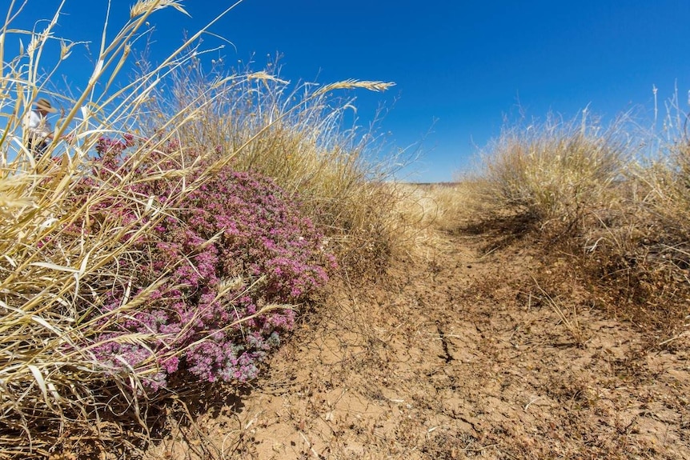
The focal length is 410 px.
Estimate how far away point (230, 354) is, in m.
0.920
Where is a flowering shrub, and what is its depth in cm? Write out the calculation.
Pixel: (207, 270)
Opposite edges: (169, 145), (241, 380)
Span in pixels = √((241 - 169)² + (380 - 145)²) = 246 px
Physical span ≈ 60.0 cm
Depth = focal length · physical span / span in pixels = 410 · 60.0 / 246 = 100.0 cm
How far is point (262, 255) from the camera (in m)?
1.109
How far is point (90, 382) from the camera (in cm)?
78.1
